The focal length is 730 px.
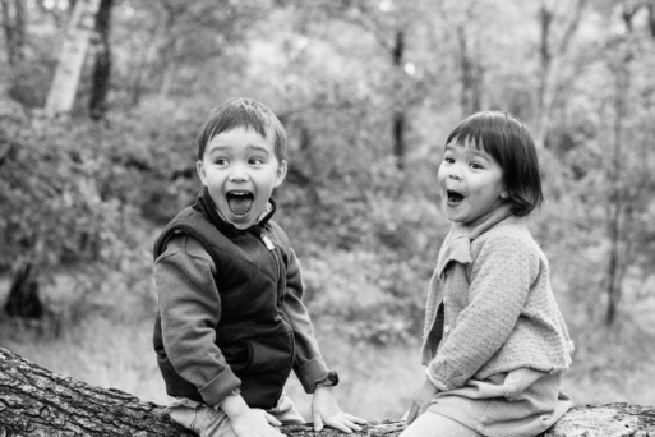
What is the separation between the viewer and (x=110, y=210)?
6.14 m

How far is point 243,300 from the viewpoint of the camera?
2195 mm

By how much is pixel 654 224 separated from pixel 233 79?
9648 mm

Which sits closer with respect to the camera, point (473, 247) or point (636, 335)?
point (473, 247)

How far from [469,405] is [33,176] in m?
5.15

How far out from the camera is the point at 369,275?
23.3ft

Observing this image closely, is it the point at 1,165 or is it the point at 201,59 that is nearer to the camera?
the point at 1,165

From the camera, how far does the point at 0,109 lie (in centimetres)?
596

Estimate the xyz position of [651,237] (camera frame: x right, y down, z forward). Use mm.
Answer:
(3762, 215, 8464)

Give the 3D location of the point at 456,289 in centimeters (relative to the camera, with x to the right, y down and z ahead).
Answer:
(40, 22, 229)

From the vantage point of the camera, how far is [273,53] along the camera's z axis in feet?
59.3

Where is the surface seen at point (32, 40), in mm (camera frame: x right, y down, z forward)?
(-3983, -2406, 9848)

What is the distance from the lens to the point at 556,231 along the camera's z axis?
8323 mm

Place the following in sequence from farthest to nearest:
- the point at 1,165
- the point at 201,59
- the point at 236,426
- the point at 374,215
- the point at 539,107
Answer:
1. the point at 201,59
2. the point at 539,107
3. the point at 374,215
4. the point at 1,165
5. the point at 236,426

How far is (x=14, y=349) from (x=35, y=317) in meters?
0.96

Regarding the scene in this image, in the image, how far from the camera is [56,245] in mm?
6791

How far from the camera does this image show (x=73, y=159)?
6557mm

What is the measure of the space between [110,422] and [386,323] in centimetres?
479

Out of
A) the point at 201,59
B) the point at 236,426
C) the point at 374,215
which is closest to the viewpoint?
the point at 236,426

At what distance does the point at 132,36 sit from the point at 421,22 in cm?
517

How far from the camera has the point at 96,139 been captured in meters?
6.79

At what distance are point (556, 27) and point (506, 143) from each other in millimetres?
9571

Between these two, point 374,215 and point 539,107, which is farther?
point 539,107
